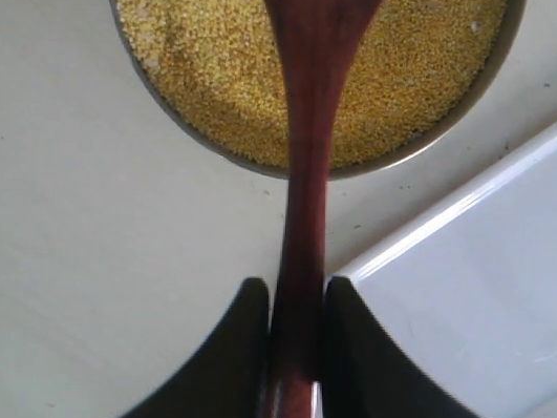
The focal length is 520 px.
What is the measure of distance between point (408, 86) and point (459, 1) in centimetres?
3.6

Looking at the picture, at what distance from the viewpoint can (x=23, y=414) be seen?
11.85 inches

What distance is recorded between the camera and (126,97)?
0.250 metres

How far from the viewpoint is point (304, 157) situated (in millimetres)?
103

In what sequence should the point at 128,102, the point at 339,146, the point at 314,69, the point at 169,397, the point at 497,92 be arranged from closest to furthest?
the point at 169,397
the point at 314,69
the point at 339,146
the point at 128,102
the point at 497,92

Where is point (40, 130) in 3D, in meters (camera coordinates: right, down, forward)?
(-0.113, -0.037, 0.251)

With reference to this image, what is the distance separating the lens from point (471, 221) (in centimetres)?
29.6

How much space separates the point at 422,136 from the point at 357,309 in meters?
0.124

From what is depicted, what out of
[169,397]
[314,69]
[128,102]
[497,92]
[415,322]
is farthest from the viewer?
[415,322]

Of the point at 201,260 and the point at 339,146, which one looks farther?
the point at 201,260

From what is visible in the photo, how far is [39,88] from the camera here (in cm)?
24.4

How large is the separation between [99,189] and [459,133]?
0.192 metres

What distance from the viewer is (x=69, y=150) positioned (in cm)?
25.6

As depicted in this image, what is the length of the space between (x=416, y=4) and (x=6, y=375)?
278 mm

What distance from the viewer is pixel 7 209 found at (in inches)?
10.31

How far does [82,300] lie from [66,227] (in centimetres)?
4.2

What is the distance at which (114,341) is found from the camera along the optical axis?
11.55 inches

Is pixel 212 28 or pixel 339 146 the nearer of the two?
pixel 212 28

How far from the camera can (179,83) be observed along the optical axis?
0.195 meters

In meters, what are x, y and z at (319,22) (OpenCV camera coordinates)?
(0.008, -0.037, 0.101)

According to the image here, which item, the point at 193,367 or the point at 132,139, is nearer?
the point at 193,367

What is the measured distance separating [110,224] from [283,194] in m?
0.090

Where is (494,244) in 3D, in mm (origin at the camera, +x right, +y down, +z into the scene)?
(128, 21, 303)
